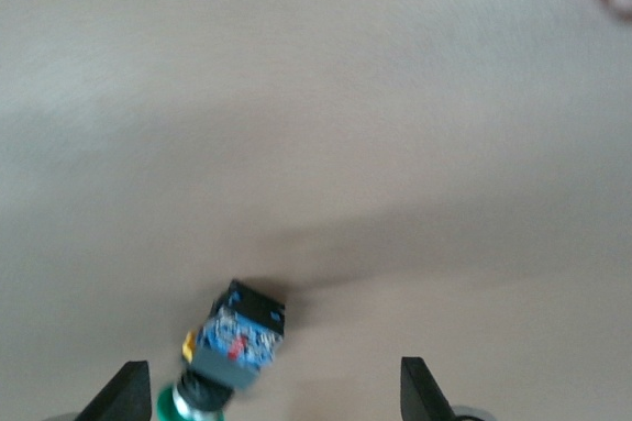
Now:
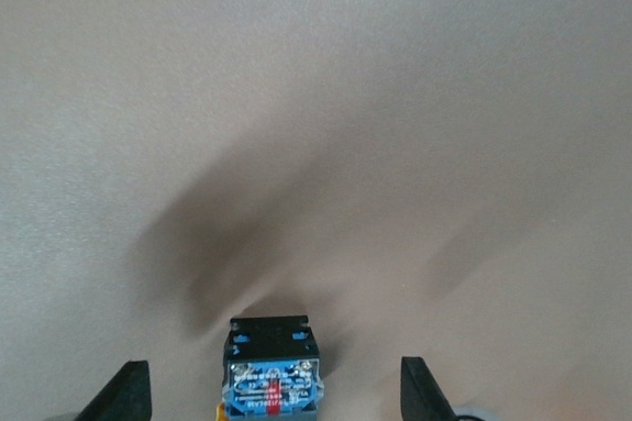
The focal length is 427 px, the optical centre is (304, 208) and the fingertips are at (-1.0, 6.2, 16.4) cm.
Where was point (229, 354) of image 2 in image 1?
[224, 300]
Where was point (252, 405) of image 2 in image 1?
[221, 344]
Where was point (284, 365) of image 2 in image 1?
[256, 329]
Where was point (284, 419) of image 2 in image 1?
[236, 366]
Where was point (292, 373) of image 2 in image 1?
[259, 338]
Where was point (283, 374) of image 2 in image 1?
[253, 335]
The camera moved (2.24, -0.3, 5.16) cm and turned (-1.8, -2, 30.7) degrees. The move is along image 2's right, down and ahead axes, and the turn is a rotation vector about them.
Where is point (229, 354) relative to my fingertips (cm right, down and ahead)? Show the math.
Same point in image 1: (224, 300)
Lens distortion: small
Without the rotation = (224, 300) rotated by (1.8, 2, -30.7) degrees = (293, 310)
Shift in x = 293 - 229 = 64 px
Pixels from centre = 293 - 304 = -11 px
Depth = (focal length * move right - pixels from centre * move ahead) / shift = (427 * 2.24 - (-11) * 5.16) / 64 = (956.48 - (-56.76)) / 64 = 1013.24 / 64 = 15.8 cm
Right of the camera = (x - centre x) * depth / focal length = (229 - 304) * 15.8 / 427 = -2.8 cm
Down from the camera = (y - centre y) * depth / focal length = (354 - 208) * 15.8 / 427 = 5.4 cm
Offset = (right, down, depth) - fingertips = (-2.8, 5.4, 15.8) - (-1.0, 6.2, 16.4) = (-1.8, -0.8, -0.6) cm
If I closed now, would that point be between the fingertips? yes
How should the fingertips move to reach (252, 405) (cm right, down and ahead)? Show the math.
Same point in image 1: (221, 344)
Lens distortion: small
Without the rotation = (221, 344) rotated by (1.8, 2, -30.7) degrees = (313, 349)
Shift in x = 313 - 252 = 61 px
Pixels from centre = 313 - 304 = 9 px
Depth = (focal length * move right - pixels from centre * move ahead) / shift = (427 * 2.24 - 9 * 5.16) / 61 = (956.48 - 46.44) / 61 = 910.04 / 61 = 14.9 cm
Right of the camera = (x - centre x) * depth / focal length = (252 - 304) * 14.9 / 427 = -1.8 cm
Down from the camera = (y - centre y) * depth / focal length = (405 - 208) * 14.9 / 427 = 6.9 cm
Offset = (right, down, depth) - fingertips = (-1.8, 6.9, 14.9) - (-1.0, 6.2, 16.4) = (-0.8, 0.7, -1.5) cm
If I closed now, would that point be between the fingertips? yes
